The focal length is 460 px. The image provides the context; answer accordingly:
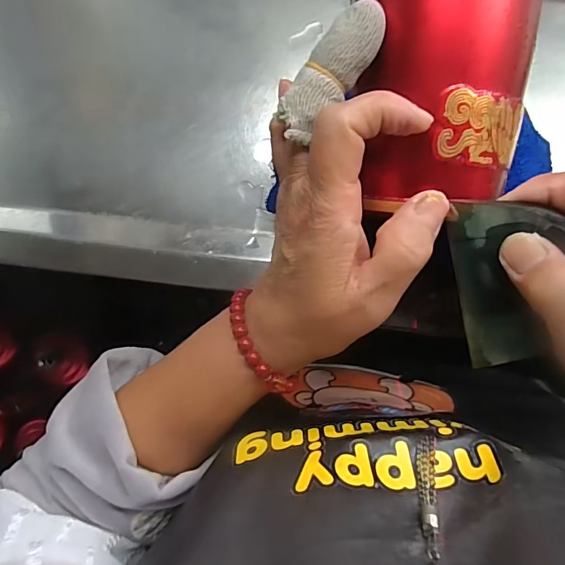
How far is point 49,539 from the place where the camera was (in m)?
0.240

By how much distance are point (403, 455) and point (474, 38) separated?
192 millimetres

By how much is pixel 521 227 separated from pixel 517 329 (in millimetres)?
55

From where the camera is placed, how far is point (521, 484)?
0.181 meters

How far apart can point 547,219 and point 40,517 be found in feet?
0.954

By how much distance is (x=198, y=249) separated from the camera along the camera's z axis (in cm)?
32.6

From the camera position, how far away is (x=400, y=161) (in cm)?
21.2

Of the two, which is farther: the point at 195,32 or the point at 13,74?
the point at 13,74

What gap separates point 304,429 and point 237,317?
0.069 metres

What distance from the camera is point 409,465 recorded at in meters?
0.209

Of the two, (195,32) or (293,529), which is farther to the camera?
(195,32)

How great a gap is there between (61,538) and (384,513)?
17.0 cm

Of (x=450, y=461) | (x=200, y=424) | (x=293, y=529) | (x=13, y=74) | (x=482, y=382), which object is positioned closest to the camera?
(x=293, y=529)

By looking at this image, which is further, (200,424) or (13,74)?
(13,74)

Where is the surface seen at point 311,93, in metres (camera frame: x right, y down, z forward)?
(0.013, -0.079, 0.191)

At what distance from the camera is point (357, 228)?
19.4 centimetres

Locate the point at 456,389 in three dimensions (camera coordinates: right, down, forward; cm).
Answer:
(12.8, 7.8, 33.0)

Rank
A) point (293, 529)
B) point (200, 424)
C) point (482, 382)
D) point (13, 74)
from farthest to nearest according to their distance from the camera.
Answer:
point (13, 74), point (482, 382), point (200, 424), point (293, 529)

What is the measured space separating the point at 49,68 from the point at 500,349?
0.598 m

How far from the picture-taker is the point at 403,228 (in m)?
0.192

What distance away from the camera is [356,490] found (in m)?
0.196

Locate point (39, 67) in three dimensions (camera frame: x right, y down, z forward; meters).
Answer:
(-0.292, -0.259, 0.562)

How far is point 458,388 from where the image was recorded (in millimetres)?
331
